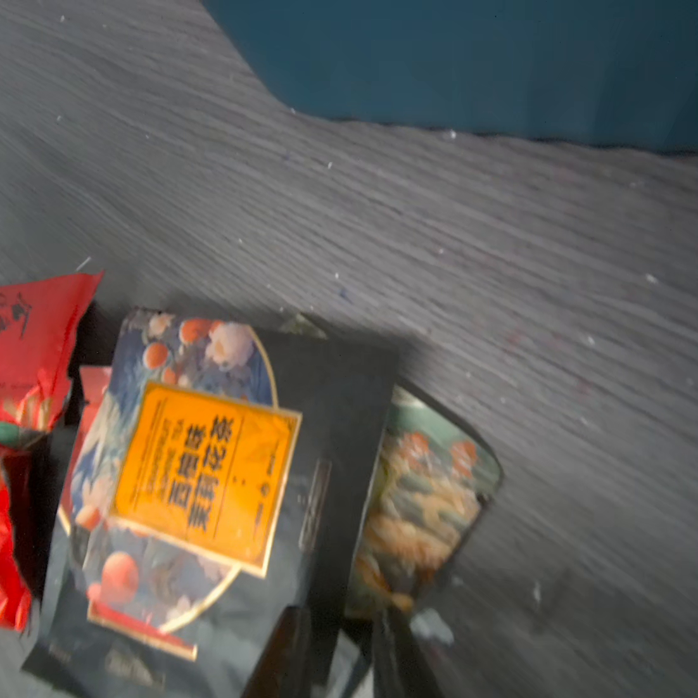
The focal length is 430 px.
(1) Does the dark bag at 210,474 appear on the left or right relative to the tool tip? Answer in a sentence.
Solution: To reach the dark bag at 210,474, the hand has to go left.
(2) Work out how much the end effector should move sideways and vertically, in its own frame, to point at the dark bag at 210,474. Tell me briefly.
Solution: You'd move 3.6 cm left and 2.2 cm up.
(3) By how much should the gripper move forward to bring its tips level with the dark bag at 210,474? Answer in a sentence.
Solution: The approach-axis offset between the TCP and the dark bag at 210,474 is 2.2 cm.
